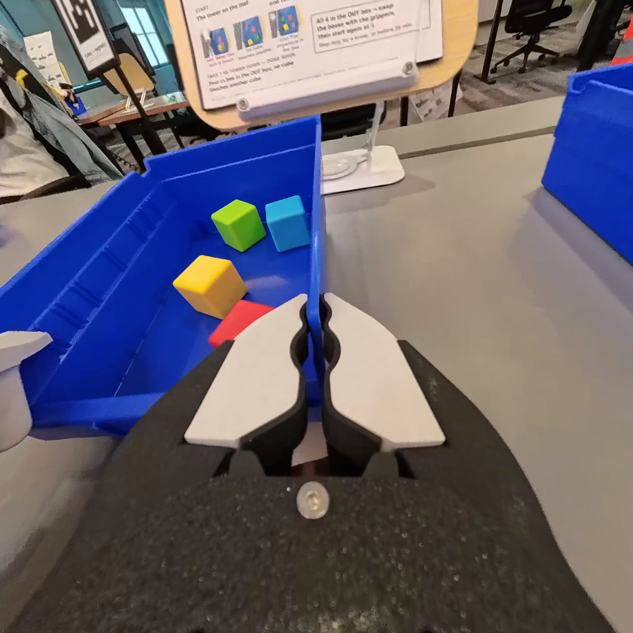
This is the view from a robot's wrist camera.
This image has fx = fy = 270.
Need depth of the instruction sheet located at 318,51 from the camera.
a. 0.302 m
b. 0.701 m
c. 0.198 m
d. 0.460 m
a
When you look at this picture and think about how far things are from the camera, which would you say is nearer, the blue bin located at 82,274 or point 272,332?
a. point 272,332
b. the blue bin located at 82,274
a
Which lies at a shorter distance from the camera: point 22,371 or point 230,361?
a. point 22,371
b. point 230,361
b
Could you work out the distance between the instruction sheet located at 318,51 and the blue bin located at 82,274?
a. 0.607 m
b. 0.340 m
b
How much larger is the depth of point 76,282 than that of point 488,509?
a. 0.159 m
b. 0.089 m
a
I want to know how far point 547,305 is from the camera.
a. 0.368 m
b. 0.215 m
b
Quick one: depth of point 131,441?
a. 0.090 m
b. 0.062 m
c. 0.130 m
d. 0.043 m
b
